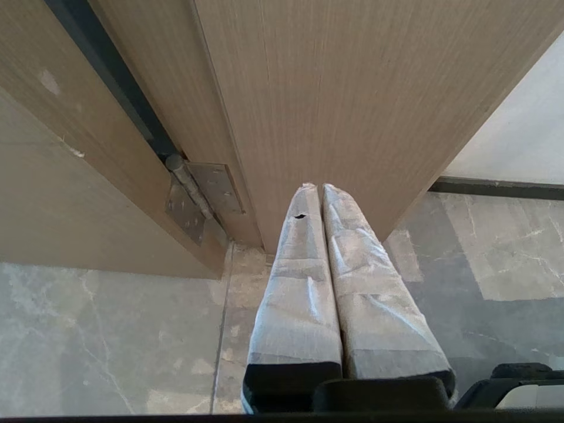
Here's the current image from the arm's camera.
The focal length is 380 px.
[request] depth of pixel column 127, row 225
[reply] 37 cm
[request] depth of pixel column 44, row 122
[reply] 20 cm
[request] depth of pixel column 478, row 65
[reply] 21 cm
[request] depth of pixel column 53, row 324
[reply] 64 cm
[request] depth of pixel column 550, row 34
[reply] 19 cm
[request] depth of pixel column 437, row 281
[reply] 67 cm
